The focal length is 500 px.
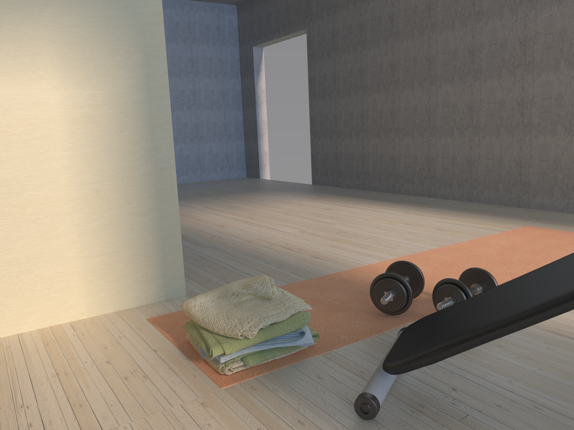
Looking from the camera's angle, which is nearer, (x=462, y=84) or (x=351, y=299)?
(x=351, y=299)

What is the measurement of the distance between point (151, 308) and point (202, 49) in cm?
634

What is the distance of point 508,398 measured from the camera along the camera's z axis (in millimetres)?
1371

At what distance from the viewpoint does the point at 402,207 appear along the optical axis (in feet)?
15.2

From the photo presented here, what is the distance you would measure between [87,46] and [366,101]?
164 inches

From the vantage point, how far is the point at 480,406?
1.34 meters

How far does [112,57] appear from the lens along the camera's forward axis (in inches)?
81.4

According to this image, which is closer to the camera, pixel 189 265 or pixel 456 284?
pixel 456 284

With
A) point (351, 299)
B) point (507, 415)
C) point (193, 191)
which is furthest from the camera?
point (193, 191)

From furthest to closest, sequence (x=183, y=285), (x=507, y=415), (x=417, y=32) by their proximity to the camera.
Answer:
(x=417, y=32), (x=183, y=285), (x=507, y=415)

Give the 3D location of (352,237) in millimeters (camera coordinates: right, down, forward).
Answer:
(458, 158, 3454)

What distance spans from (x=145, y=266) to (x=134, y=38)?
994 millimetres

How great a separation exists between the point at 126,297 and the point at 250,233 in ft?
5.32

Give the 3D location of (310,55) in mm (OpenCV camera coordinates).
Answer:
(313, -2100, 6522)

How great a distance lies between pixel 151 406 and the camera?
4.64 feet

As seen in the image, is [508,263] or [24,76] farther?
[508,263]

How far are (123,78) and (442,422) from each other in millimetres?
1760

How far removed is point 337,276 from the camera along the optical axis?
101 inches

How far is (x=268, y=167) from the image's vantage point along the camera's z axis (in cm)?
813

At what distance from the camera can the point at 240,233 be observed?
3.76 meters

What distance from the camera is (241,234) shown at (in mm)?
3714

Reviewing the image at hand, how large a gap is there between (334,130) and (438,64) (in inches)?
68.6

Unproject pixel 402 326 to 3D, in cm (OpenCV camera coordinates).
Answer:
(44, 42, 190)
